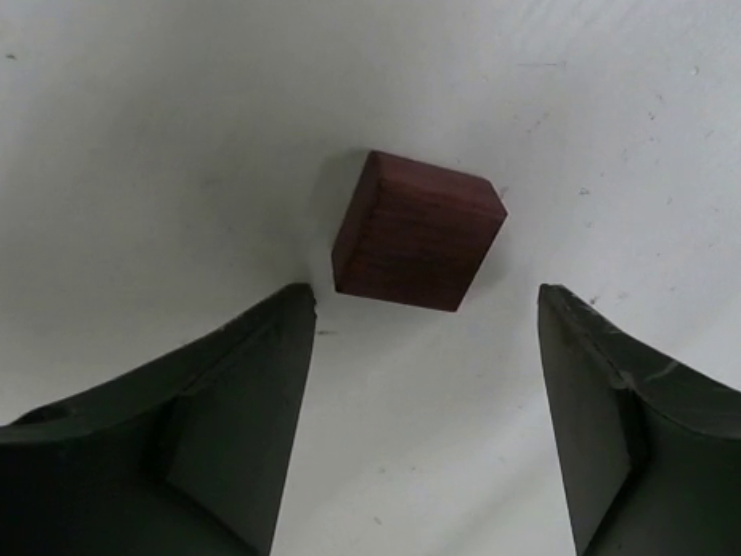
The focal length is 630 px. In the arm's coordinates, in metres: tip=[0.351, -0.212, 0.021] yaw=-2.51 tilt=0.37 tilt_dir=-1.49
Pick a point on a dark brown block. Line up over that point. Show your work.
Dark brown block: at (421, 222)
Where the gripper would land: (421, 298)
Error right in the image: about -0.001 m
Error up in the image: about 0.027 m
Image right, in the arm's axes = (cos(yaw), sin(yaw)) = (cos(-2.51), sin(-2.51)) = (-0.807, -0.590)
Image up, in the arm's axes = (-sin(yaw), cos(yaw)) = (0.590, -0.807)
Move = error right * image right + error up * image up = -0.001 * (-0.807, -0.590) + 0.027 * (0.590, -0.807) = (0.017, -0.021) m
New position = tip + move = (0.351, -0.212) + (0.017, -0.021) = (0.368, -0.233) m
Distance to move = sqrt(0.017^2 + (-0.021)^2) = 0.027 m
Lined up to begin with (within 0.02 m)? 0.027 >= 0.02, so no
